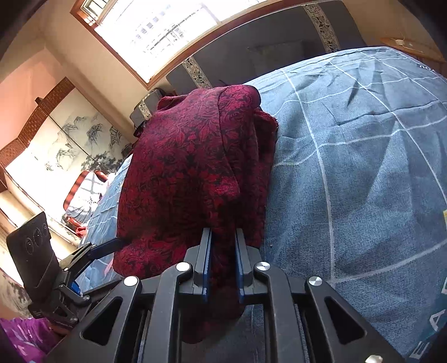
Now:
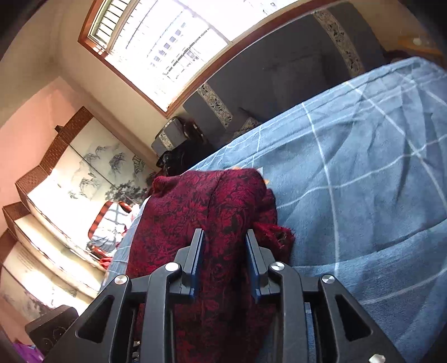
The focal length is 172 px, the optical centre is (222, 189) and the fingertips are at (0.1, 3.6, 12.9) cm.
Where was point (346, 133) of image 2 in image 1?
[313, 80]
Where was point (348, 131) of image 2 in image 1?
[314, 79]
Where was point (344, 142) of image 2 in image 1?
[310, 85]
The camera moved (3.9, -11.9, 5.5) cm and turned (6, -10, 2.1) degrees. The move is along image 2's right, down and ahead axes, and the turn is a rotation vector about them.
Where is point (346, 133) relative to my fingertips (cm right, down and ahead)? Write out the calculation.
Same point in image 1: (313, 80)
Lens distortion: too large to triangulate
Depth by eye ≈ 19.0 cm
Right of the camera ≈ 17.8 cm
Down from the camera ≈ -8.0 cm
Offset = (right, down, depth) - fingertips = (17.8, -8.0, 19.0) - (0.1, 3.6, 12.9) = (17.7, -11.6, 6.1) cm
Between the fingers? no
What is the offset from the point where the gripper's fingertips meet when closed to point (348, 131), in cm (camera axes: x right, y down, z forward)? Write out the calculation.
Same point in image 1: (314, 79)
Lens distortion: too large to triangulate
Depth by eye ≈ 18.9 cm
Right of the camera ≈ 18.2 cm
Down from the camera ≈ -8.3 cm
Offset = (right, down, depth) - fingertips = (18.2, -8.3, 18.9) - (0.1, 3.6, 12.9) = (18.1, -11.9, 6.0) cm
Between the fingers? no
